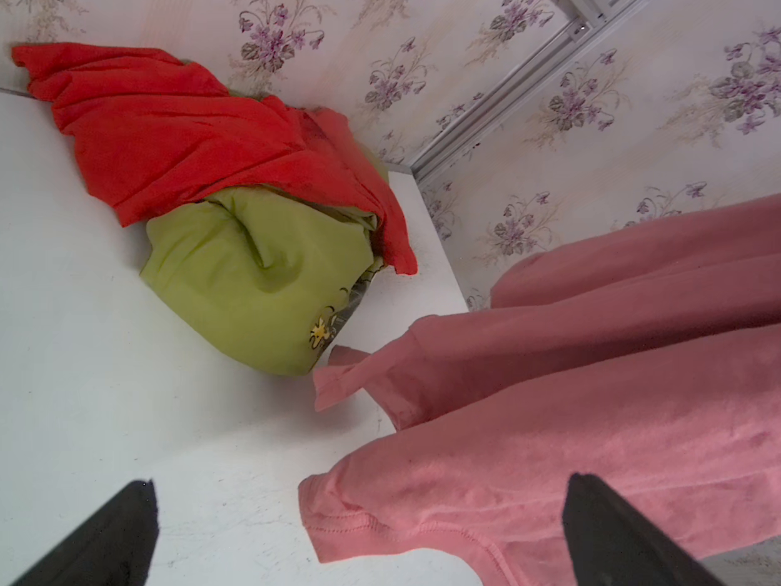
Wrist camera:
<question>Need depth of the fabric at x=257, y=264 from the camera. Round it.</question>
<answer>39 centimeters.</answer>
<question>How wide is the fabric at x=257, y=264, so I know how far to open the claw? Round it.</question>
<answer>19 centimeters.</answer>
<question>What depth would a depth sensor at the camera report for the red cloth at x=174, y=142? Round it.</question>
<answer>39 centimeters.</answer>
